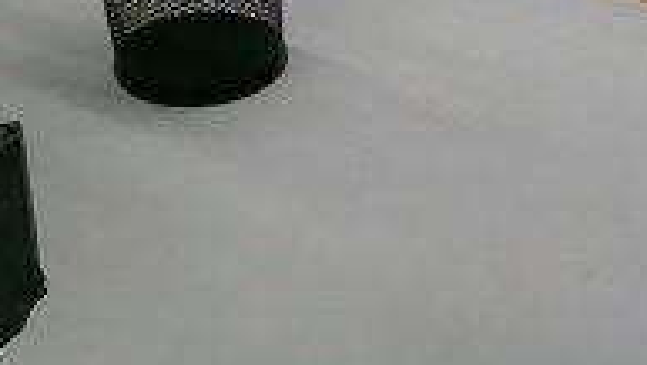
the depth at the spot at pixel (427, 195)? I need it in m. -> ~0.270 meters
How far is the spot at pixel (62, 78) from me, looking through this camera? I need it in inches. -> ~13.3 inches
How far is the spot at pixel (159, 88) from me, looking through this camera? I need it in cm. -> ~31.5 centimeters
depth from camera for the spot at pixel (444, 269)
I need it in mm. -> ~241 millimeters
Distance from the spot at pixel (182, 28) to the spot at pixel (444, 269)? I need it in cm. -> ~14.6 centimeters
